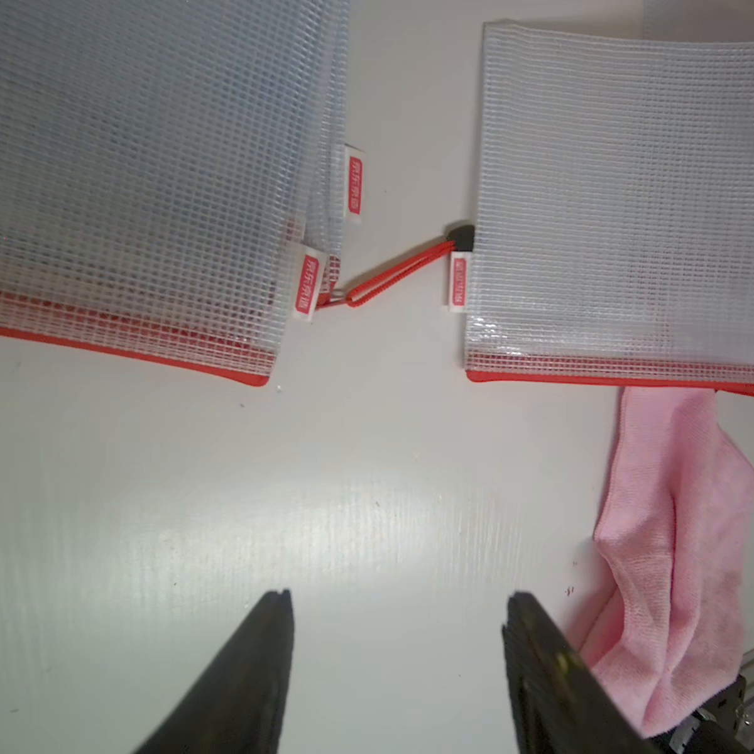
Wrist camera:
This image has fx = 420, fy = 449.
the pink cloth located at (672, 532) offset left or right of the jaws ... Right: 21 centimeters.
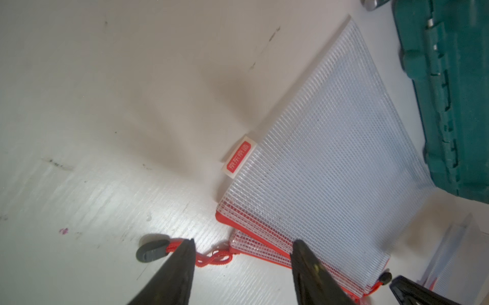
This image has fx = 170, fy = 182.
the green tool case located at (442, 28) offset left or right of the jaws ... Right: 14 centimeters.
